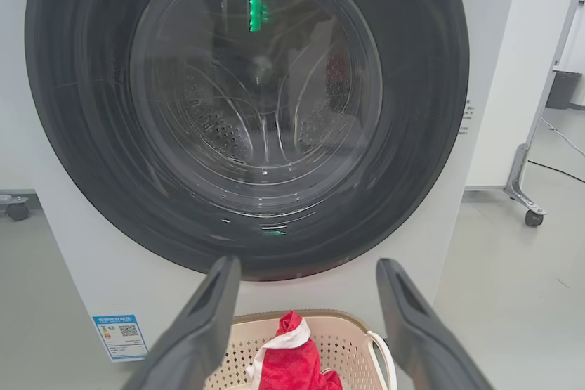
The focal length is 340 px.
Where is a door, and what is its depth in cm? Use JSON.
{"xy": [246, 105], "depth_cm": 43.5}
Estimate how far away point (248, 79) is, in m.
0.418
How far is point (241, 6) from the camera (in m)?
0.368
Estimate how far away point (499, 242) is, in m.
1.043
